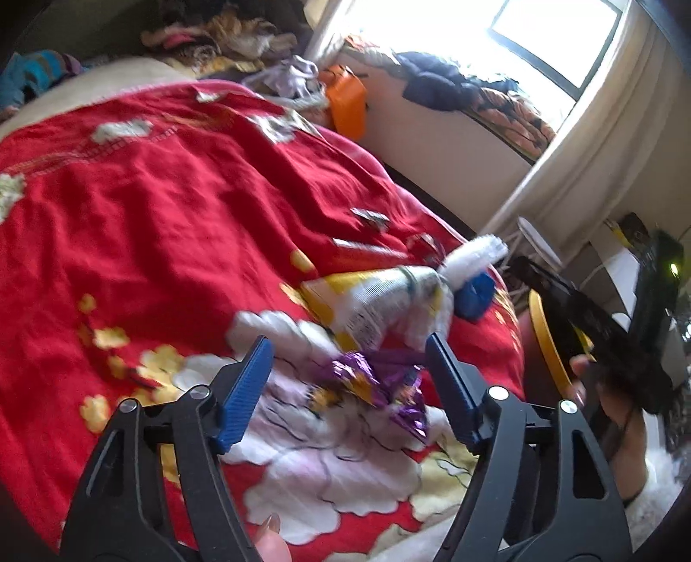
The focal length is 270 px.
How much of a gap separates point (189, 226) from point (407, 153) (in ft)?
5.120

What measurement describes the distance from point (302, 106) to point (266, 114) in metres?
0.882

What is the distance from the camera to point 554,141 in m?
0.816

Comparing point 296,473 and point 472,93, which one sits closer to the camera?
point 296,473

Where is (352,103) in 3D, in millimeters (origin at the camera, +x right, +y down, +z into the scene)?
(36, -922, 1219)

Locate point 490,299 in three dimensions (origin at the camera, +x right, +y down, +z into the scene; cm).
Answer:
(16.7, 2.8, 27.3)

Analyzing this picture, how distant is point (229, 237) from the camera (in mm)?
195

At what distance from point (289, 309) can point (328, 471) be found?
0.105 metres

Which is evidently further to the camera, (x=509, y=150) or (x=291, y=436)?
(x=509, y=150)

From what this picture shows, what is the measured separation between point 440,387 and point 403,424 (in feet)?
0.218

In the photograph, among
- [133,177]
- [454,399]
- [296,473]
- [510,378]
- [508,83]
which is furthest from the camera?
[508,83]

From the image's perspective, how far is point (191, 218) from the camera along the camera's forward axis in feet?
0.608

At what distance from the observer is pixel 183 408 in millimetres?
62

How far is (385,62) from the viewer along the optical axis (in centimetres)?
122.6

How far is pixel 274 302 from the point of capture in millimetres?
168

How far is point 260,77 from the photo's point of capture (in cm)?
103.9

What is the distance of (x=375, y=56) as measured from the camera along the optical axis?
1227 millimetres
